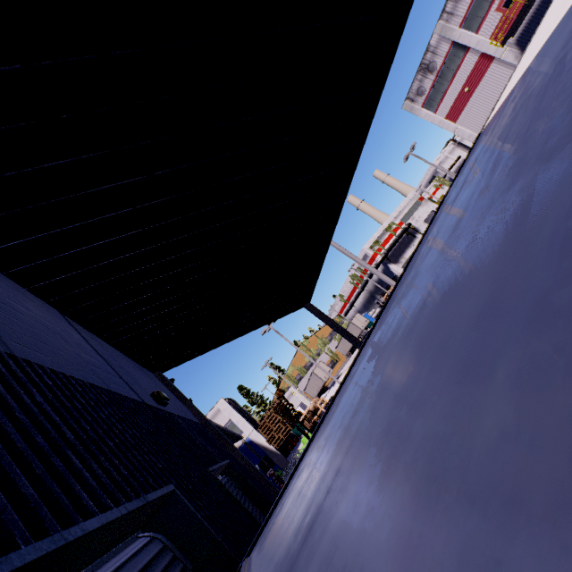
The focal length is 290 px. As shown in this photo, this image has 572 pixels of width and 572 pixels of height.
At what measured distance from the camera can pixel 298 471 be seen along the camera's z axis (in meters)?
2.25

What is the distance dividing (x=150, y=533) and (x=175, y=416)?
4.17 m

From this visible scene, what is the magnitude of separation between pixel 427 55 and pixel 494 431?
44558mm

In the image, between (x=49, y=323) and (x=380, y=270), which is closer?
(x=49, y=323)

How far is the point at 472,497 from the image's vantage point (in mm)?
500

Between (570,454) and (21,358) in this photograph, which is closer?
(570,454)

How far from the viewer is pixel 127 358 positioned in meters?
7.78

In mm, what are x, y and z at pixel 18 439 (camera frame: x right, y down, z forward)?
(-1362, 780, 1455)

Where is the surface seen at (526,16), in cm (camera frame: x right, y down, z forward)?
(2209, -2472, 2623)

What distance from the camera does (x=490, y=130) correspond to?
3.86m

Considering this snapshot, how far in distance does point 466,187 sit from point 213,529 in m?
3.97

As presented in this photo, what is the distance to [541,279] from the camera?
2.27ft

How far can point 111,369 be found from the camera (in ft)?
15.8

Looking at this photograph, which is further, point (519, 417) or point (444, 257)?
point (444, 257)

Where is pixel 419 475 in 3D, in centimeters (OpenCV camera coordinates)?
(32, 46, 69)

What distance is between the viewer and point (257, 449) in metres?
30.7

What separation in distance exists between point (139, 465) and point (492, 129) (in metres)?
5.34

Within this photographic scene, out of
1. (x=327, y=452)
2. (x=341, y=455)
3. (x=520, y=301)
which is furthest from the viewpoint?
(x=327, y=452)

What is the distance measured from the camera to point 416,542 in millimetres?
563

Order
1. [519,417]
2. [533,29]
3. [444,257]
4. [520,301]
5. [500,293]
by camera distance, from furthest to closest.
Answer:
[533,29] > [444,257] > [500,293] > [520,301] > [519,417]

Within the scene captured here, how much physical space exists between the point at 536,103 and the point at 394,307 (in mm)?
1757

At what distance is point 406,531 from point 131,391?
504 centimetres

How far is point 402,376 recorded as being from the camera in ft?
4.06
